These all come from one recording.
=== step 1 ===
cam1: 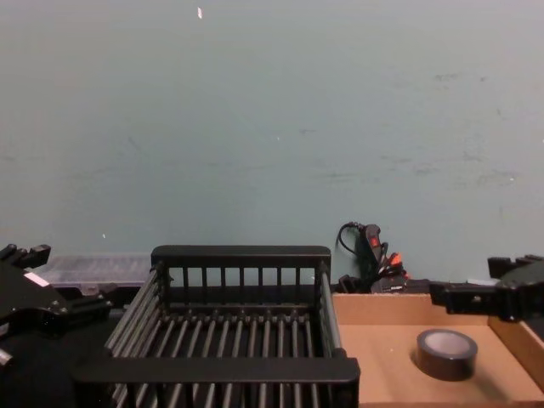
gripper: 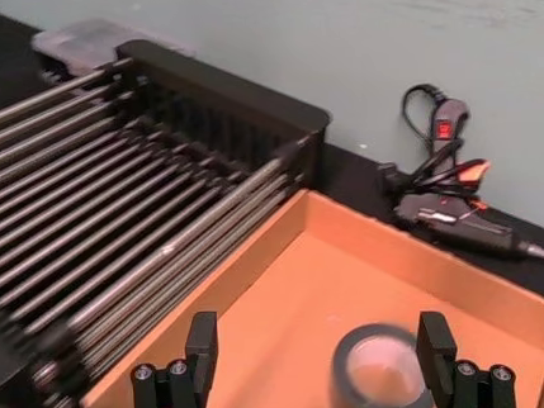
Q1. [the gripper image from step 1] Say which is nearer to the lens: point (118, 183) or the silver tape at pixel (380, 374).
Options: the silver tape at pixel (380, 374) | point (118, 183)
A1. the silver tape at pixel (380, 374)

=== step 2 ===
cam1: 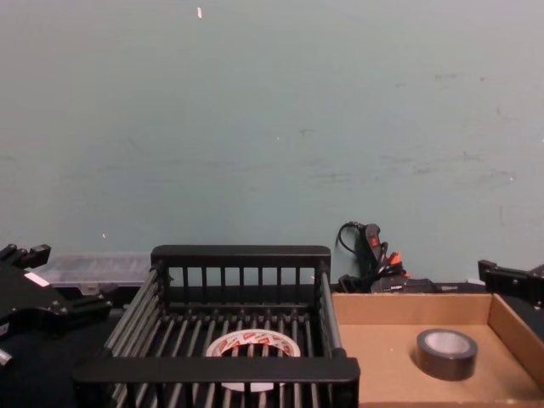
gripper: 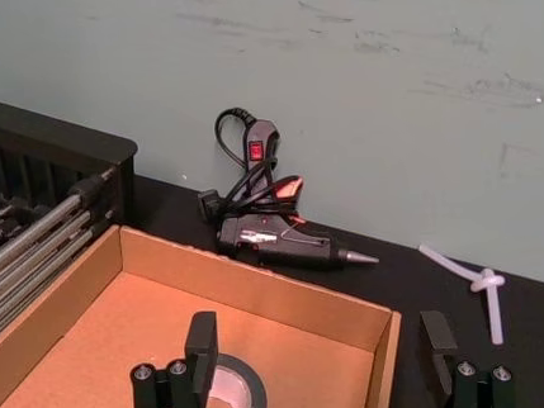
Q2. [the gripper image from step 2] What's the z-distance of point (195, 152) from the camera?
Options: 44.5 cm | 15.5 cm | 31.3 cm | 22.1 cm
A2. 44.5 cm

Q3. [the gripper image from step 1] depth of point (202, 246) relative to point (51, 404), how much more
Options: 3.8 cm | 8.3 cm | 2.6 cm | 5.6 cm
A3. 5.6 cm

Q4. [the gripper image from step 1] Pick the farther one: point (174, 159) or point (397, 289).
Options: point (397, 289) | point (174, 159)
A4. point (174, 159)

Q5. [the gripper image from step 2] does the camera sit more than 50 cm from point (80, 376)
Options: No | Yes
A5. No

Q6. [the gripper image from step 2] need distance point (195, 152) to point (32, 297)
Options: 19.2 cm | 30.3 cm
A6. 19.2 cm

